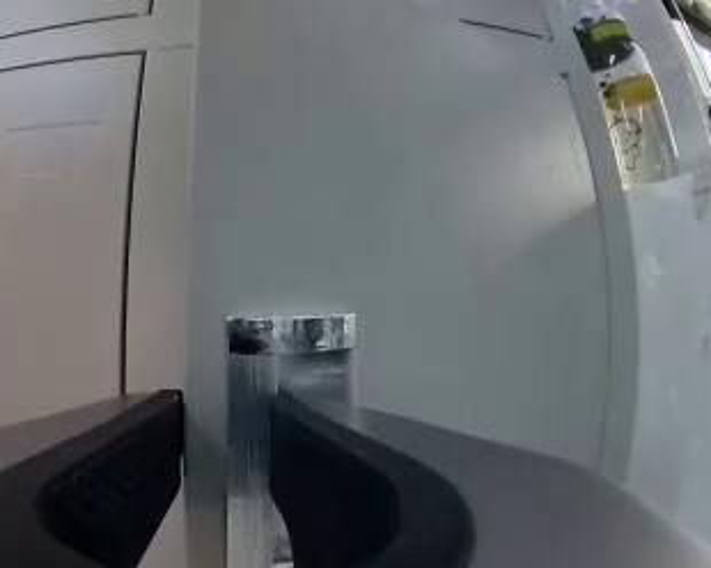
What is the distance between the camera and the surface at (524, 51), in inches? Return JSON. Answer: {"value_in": 8.5}
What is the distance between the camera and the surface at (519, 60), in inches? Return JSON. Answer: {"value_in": 8.4}
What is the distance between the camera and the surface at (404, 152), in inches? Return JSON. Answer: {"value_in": 6.4}
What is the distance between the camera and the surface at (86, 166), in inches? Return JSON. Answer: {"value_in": 5.4}
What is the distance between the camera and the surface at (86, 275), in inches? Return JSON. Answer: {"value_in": 5.5}
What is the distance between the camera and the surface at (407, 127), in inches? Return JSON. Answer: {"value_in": 6.4}
